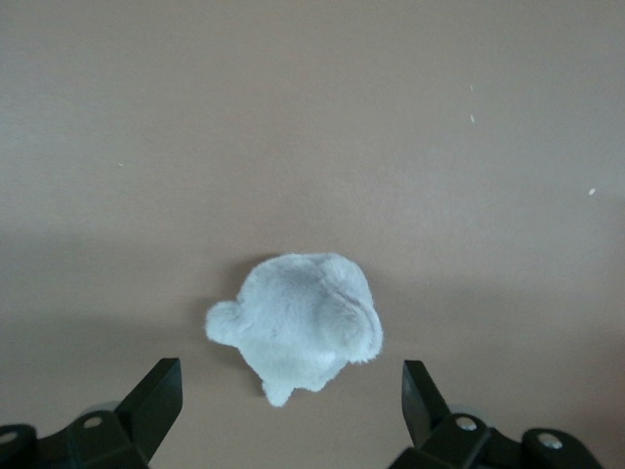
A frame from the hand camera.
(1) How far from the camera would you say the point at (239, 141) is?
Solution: I'd estimate 27 cm.
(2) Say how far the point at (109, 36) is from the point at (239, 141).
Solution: My estimate is 11 cm.
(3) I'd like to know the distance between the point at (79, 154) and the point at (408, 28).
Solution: It's about 26 cm.
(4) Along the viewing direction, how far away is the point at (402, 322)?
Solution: 30 cm.
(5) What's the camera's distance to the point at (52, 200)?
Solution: 24 cm.
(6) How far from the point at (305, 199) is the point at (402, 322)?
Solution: Straight line: 12 cm.
